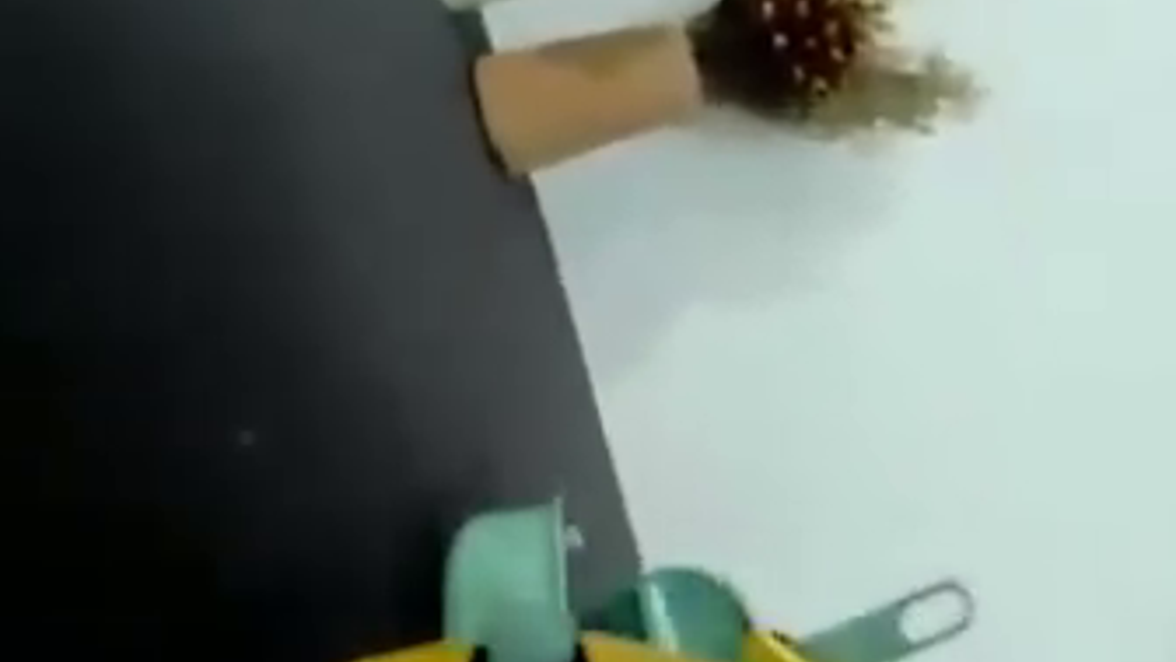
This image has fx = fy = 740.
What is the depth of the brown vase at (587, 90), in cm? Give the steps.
Real span ~ 7.0 cm
Endpoints: (573, 40), (603, 145)
Span in pixels = sqrt((603 - 573)**2 + (145 - 40)**2) = 109 px
Depth = focal length * real span / span in pixels = 740 * 7.0 / 109 = 47.5 cm
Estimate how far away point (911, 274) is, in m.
0.587
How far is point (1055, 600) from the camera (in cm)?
63.3
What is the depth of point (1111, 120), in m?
0.524
